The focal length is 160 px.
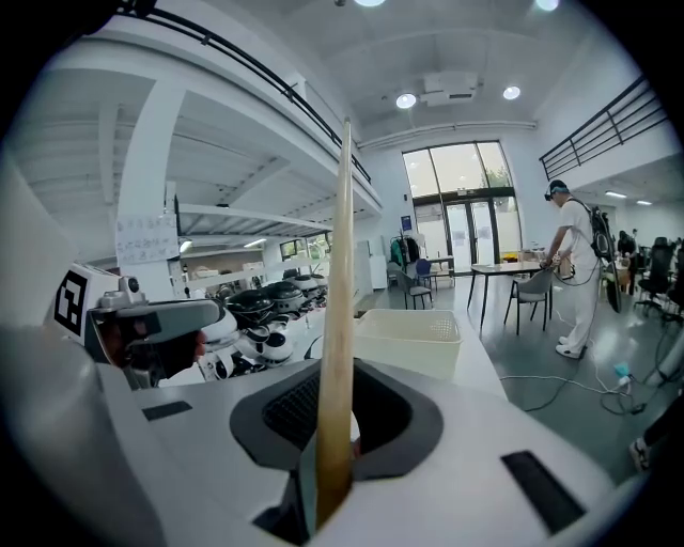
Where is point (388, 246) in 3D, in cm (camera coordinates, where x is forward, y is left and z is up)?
(517.5, -151.1, 108.8)

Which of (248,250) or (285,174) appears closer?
(285,174)

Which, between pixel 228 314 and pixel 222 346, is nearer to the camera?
pixel 222 346

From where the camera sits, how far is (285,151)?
139.8cm

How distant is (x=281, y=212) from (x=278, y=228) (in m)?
2.70

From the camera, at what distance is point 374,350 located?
488mm

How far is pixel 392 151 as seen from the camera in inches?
176.89

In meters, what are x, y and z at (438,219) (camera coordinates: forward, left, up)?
(4.621, -3.107, 1.935)

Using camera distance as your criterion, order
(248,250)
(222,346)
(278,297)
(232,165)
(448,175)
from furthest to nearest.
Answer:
(248,250) > (448,175) > (232,165) > (278,297) > (222,346)

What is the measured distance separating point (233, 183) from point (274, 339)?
8.041 feet

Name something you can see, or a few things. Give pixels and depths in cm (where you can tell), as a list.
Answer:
- hanger [340,322]
- basket [412,341]: 41.8 cm

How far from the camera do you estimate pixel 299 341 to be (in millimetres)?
1625

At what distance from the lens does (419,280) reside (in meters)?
4.38

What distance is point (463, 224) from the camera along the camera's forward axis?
4.36m

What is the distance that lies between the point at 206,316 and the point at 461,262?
19.792 ft

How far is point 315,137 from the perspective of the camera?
5.126 ft

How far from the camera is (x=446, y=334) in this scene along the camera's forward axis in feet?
1.91

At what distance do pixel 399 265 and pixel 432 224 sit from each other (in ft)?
5.84
